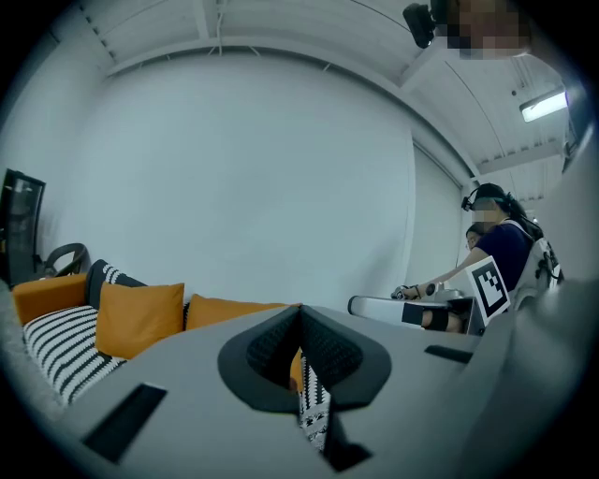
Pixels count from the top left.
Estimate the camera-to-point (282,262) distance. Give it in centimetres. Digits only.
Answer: 75.2
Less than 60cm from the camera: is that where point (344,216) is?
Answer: No
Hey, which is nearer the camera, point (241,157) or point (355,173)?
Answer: point (241,157)
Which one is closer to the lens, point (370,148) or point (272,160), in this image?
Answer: point (272,160)
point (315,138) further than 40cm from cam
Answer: Yes
